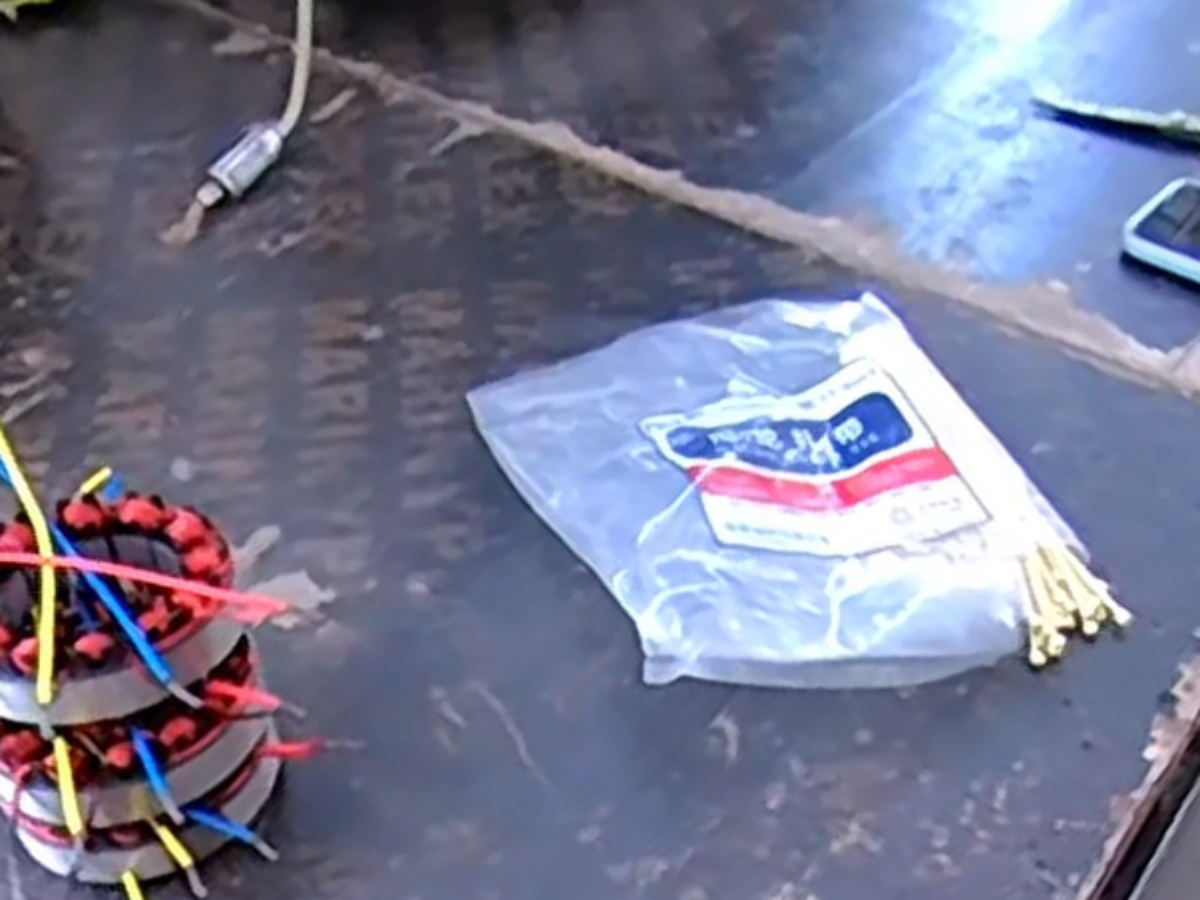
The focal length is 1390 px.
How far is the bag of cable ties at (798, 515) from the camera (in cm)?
57.1
